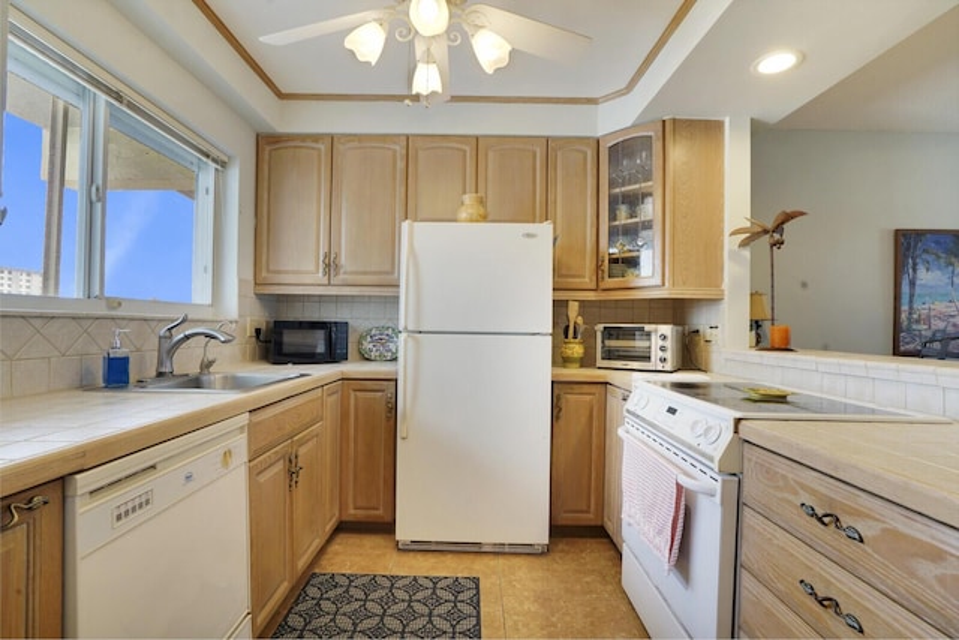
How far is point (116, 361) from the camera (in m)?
1.418
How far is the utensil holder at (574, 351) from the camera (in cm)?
244.5
